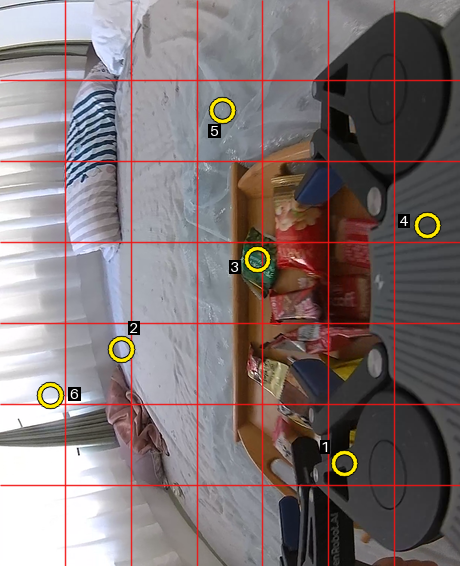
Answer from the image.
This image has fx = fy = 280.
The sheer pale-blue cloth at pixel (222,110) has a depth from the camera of 10.9 inches.
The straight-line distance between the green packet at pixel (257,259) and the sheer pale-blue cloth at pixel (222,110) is 7.1 inches.
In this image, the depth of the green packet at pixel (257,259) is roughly 10.5 inches.
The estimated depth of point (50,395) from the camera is 51.0 inches.
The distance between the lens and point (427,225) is 1.6 inches.
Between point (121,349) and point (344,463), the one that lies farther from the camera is point (121,349).
